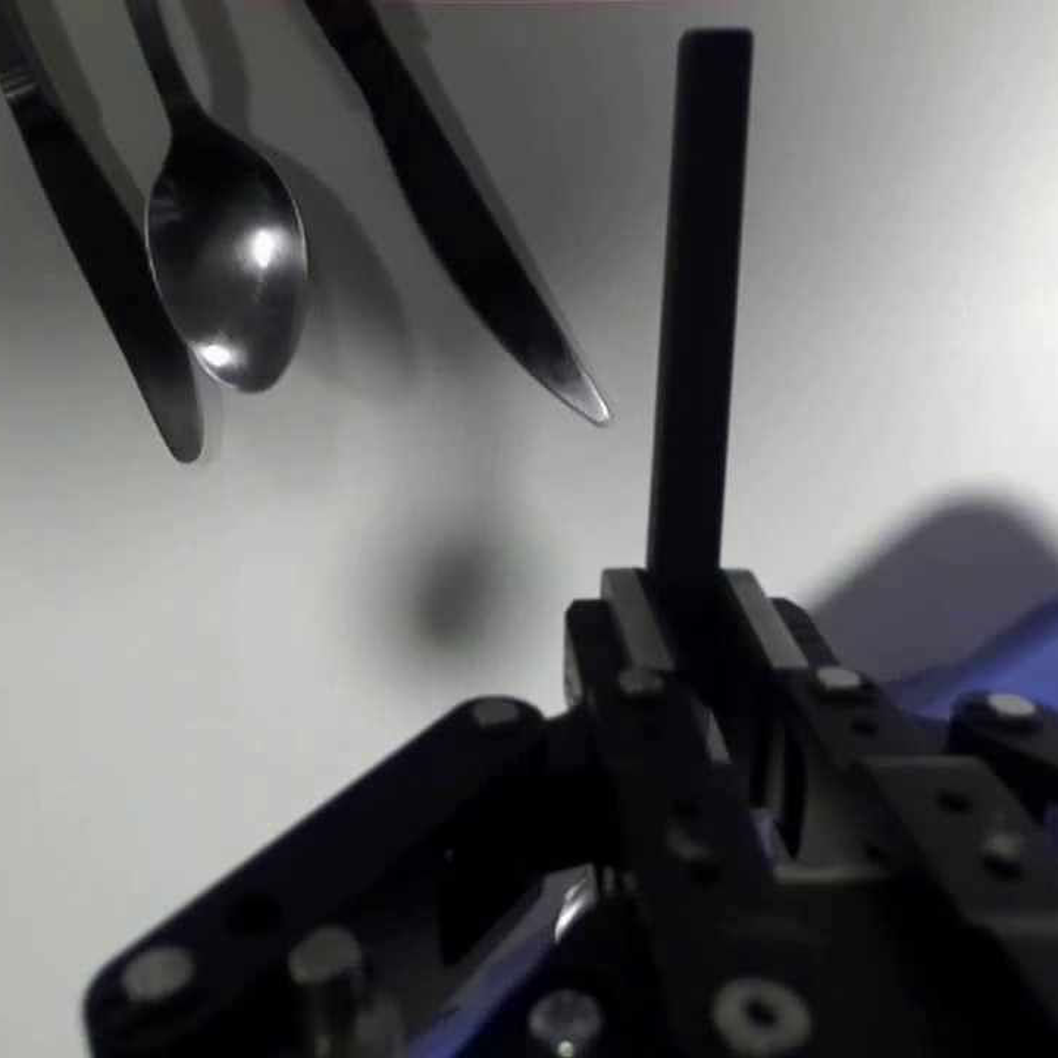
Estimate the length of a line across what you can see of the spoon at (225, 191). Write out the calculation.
Actual size ≈ 3.4 cm
Edges: (147, 200), (286, 185)
Size in the image = sqrt((286 - 147)^2 + (200 - 185)^2) = 140 px
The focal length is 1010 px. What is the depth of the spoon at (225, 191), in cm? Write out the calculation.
Depth = focal length * actual size / size in the image = 1010 * 3.4 / 140 = 24.5 cm
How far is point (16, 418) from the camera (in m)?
0.28
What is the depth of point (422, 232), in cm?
24.8
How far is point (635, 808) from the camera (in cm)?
9.7
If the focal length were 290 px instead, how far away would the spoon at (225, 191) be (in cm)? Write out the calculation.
Depth = focal length * actual size / size in the image = 290 * 3.4 / 140 = 7.0 cm
